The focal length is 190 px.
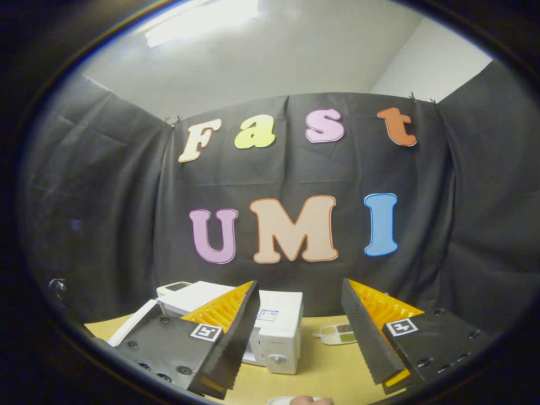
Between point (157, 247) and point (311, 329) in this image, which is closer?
point (311, 329)

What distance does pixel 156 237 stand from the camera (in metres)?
0.87

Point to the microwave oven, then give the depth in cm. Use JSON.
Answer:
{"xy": [276, 332], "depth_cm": 29.1}

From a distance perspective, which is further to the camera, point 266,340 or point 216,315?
point 266,340

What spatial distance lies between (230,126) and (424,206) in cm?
112.1

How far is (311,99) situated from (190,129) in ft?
2.49

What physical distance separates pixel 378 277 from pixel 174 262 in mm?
1020

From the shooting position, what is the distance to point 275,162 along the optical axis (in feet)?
2.69

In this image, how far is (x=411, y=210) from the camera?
63.7cm

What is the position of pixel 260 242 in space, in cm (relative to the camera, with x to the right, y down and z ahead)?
(-4.4, 20.0, 77.5)

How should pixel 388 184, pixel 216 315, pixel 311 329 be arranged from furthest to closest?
pixel 388 184
pixel 311 329
pixel 216 315

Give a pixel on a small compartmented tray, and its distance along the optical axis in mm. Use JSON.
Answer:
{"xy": [337, 333], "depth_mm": 488}

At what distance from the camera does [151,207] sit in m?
0.90

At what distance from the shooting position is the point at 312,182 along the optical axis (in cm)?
77.2

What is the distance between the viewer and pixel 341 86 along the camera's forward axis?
5.922 feet

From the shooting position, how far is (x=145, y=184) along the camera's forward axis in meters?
0.92

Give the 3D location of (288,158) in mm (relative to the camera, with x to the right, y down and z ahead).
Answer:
(82, -233, 820)

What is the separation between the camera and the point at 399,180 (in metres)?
0.67

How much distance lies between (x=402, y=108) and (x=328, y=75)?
150.3cm
